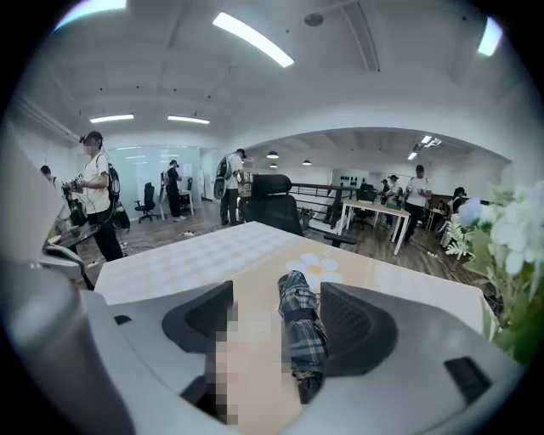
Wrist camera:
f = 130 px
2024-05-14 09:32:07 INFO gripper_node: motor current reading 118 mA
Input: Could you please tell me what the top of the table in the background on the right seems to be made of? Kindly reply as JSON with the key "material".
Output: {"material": "wood"}
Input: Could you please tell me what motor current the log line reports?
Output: The log line reports a motor current of 118 mA.
Input: What's the z-distance of the point at (167, 160) from the camera?
Output: 363.2 centimetres
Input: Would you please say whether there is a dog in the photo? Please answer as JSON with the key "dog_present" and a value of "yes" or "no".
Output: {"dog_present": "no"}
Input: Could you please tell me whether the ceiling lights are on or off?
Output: Switched on
